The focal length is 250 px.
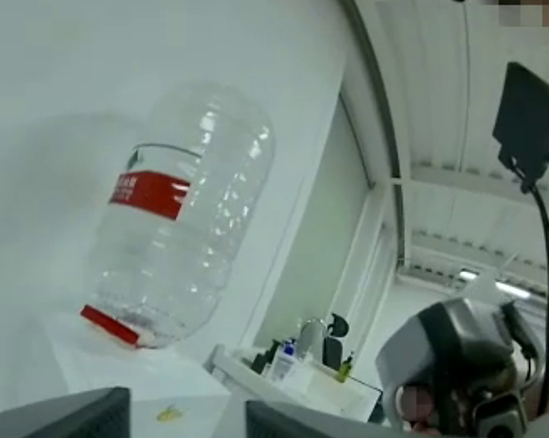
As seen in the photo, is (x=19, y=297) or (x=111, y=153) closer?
(x=19, y=297)

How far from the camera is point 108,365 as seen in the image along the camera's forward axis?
24.7 cm

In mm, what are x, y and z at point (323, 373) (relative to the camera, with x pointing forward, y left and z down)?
(1341, -331, 864)

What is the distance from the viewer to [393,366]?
12.6 centimetres

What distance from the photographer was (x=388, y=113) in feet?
7.377

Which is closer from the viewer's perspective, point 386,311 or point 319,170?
point 319,170

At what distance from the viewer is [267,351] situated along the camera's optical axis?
2.662 ft

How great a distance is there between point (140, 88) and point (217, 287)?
45.0 cm

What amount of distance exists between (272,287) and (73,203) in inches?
32.55

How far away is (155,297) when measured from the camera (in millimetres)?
311

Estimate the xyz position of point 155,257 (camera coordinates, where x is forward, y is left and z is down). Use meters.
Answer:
(0.305, 0.154, 0.047)

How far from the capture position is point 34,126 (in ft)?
1.010

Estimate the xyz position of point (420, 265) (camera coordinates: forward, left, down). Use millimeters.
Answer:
(5249, -3058, 835)

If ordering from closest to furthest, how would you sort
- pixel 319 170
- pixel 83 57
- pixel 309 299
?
1. pixel 83 57
2. pixel 319 170
3. pixel 309 299

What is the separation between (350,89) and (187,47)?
5.224ft

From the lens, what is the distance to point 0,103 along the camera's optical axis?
0.834 feet

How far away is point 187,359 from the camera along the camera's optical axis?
41.0 cm

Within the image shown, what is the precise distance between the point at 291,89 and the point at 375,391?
5.203 ft

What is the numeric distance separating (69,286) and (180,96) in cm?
40.3

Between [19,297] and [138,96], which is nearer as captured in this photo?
[19,297]

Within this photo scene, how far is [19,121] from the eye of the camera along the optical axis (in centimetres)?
28.4

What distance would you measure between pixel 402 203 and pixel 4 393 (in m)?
3.940

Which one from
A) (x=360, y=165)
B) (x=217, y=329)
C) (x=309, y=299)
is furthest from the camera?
(x=360, y=165)
